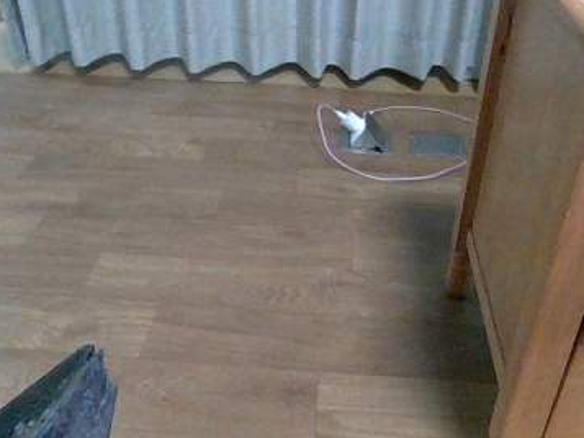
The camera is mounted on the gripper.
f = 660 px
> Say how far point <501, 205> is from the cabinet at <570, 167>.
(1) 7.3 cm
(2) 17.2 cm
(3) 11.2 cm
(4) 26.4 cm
(4)
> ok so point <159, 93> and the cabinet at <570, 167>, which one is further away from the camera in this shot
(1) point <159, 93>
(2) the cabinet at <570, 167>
(1)
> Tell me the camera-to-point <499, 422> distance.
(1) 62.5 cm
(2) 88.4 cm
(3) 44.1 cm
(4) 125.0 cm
(1)
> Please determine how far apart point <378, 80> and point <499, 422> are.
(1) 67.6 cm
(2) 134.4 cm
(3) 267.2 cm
(2)
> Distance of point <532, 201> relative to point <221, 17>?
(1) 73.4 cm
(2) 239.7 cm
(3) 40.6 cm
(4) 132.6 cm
(4)
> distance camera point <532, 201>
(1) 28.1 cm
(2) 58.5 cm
(2)
